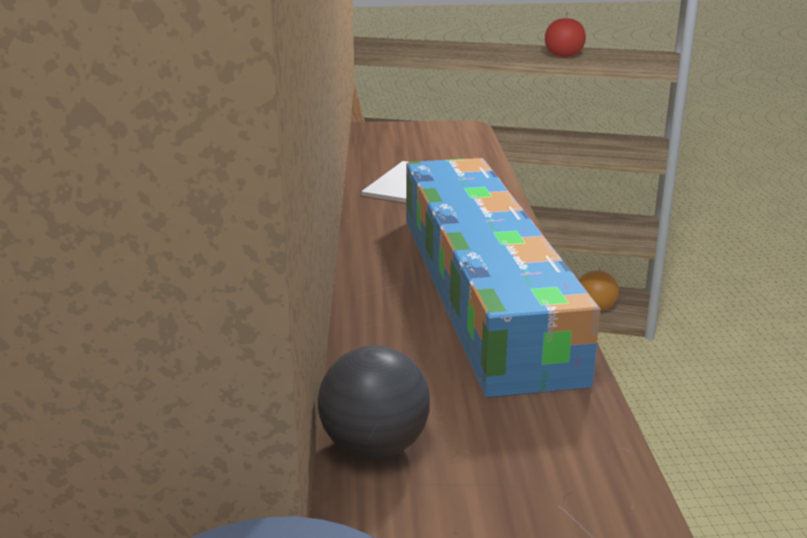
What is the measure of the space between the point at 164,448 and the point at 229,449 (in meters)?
0.018

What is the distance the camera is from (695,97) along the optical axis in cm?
318.8

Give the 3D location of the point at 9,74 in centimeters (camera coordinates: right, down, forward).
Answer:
(-9.1, -4.5, 21.5)

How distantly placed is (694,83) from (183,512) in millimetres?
3367

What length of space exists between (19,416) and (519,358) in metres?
0.184

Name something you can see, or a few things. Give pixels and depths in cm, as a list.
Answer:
- ball (373, 402): 30.9 cm

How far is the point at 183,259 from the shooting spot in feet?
0.776

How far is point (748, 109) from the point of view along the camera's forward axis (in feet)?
9.982

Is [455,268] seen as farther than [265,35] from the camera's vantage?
Yes

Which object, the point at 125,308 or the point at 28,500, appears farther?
the point at 28,500

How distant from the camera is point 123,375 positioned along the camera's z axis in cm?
25.1

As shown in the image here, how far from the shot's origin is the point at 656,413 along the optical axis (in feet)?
4.760

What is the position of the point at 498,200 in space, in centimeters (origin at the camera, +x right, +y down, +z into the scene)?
(4.7, -3.4, 46.2)

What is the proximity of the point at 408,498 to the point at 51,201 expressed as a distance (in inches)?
6.03

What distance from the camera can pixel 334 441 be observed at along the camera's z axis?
0.321m

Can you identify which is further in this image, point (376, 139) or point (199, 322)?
point (376, 139)

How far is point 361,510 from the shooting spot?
1.004 ft

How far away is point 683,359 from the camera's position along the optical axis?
1.599m
